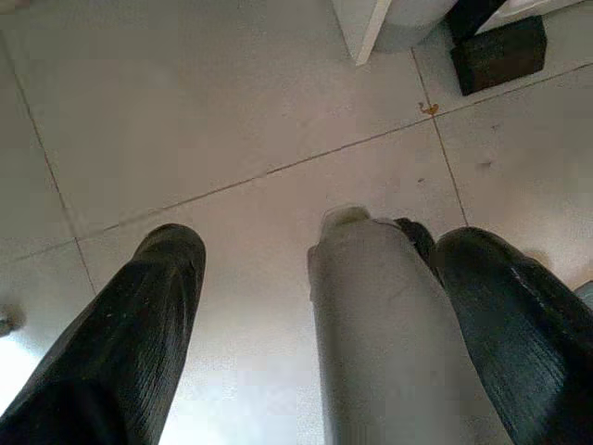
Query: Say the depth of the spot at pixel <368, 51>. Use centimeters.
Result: 53.2 centimeters.
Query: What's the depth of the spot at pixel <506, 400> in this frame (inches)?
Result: 2.9 inches.
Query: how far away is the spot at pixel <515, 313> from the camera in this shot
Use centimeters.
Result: 6.9 centimeters.
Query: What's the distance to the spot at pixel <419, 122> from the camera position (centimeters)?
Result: 57.6 centimeters.
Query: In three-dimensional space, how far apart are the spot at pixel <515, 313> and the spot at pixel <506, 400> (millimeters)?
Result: 18 millimeters.
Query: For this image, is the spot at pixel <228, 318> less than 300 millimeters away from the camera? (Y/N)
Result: N.
